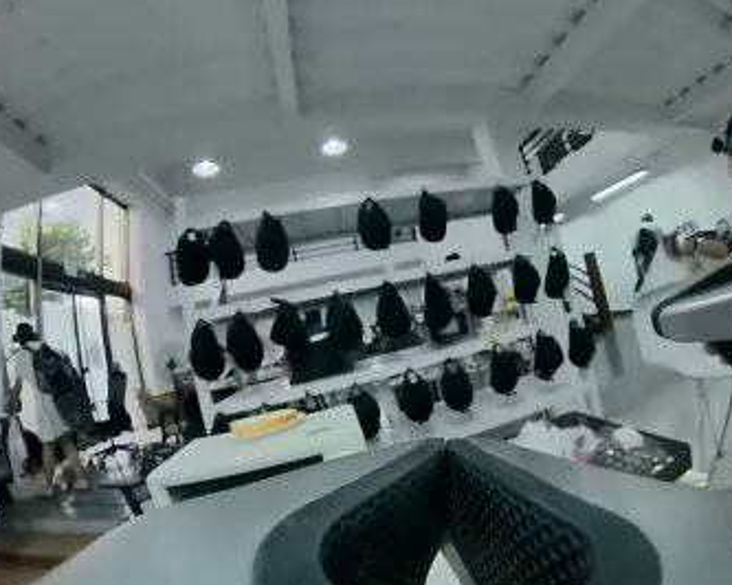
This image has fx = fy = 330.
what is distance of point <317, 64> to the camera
1.92 meters.
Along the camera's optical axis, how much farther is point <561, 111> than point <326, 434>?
1.74 meters.
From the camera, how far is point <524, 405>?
1.58 meters.
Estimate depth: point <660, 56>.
1.76 meters.
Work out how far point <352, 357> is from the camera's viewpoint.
1.77 meters.
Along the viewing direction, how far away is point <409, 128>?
2.45 meters.
